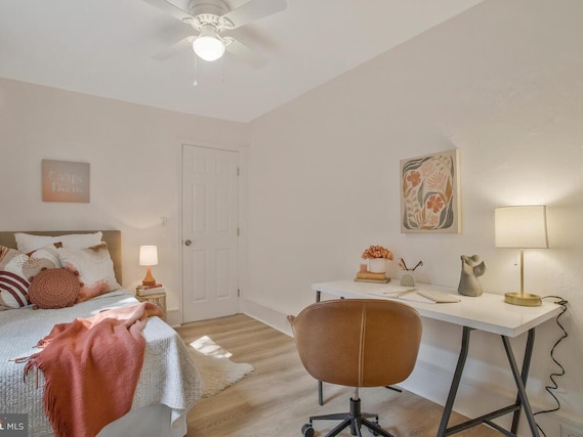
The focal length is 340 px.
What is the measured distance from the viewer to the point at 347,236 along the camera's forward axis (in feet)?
9.74

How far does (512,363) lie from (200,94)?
3.34m

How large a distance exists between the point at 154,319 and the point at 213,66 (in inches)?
81.9

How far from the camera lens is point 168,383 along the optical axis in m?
1.71

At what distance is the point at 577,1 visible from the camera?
1720mm

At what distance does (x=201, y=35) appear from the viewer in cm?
199

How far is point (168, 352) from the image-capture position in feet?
5.75

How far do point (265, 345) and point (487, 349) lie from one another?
193 centimetres

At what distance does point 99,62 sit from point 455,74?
271 cm

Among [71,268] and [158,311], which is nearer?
[158,311]

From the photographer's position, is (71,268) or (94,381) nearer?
(94,381)

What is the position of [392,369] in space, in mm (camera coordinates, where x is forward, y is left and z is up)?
(1577, -472, -708)

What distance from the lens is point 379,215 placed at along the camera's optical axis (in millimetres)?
2701

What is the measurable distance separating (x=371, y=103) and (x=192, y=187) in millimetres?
2301

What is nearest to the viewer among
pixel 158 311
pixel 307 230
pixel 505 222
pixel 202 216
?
pixel 505 222

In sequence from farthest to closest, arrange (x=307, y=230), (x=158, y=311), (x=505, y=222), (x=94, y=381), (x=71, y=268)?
(x=307, y=230), (x=71, y=268), (x=158, y=311), (x=505, y=222), (x=94, y=381)

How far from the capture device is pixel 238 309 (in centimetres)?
437

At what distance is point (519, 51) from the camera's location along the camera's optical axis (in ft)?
6.33

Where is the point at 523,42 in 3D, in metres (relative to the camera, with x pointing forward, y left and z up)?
(1.91, -1.30, 0.99)

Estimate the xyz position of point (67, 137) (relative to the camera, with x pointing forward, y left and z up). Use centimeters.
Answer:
(327, 221, 80)

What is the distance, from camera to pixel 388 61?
2.64 metres

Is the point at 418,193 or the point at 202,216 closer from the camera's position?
the point at 418,193

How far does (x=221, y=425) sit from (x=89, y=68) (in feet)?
9.61
